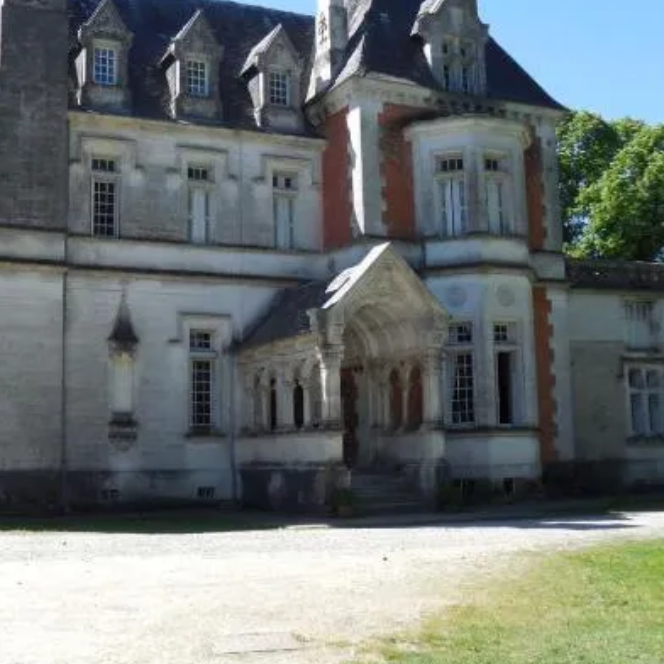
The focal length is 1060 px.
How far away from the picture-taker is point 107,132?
1075 inches

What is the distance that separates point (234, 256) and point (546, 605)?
18.7 meters

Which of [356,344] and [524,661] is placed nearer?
[524,661]

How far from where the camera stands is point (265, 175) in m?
29.2

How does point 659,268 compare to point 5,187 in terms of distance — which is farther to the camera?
point 659,268

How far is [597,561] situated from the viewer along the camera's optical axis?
46.5 feet

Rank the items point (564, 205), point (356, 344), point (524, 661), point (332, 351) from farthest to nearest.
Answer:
point (564, 205), point (356, 344), point (332, 351), point (524, 661)

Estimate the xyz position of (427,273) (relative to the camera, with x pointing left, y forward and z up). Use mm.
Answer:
(-2466, 27560, 1515)

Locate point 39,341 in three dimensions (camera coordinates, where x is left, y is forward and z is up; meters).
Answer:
(7.13, 25.64, -0.23)

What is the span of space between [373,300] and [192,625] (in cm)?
1533

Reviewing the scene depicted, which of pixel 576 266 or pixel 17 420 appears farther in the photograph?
pixel 576 266

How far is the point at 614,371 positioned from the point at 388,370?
8.19m

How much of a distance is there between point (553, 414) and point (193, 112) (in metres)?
12.8

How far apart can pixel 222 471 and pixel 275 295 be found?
16.1 ft

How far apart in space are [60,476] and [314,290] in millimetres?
7682

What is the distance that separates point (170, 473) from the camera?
88.7 feet

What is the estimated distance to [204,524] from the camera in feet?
73.1

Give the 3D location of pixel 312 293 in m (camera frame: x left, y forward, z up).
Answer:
(0.49, 26.40, 0.95)

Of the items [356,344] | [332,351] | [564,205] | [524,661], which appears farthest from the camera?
[564,205]

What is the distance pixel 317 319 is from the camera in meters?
23.6

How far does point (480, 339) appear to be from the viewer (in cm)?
2712

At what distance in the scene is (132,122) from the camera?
2747cm

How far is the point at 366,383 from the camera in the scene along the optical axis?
28.1 metres
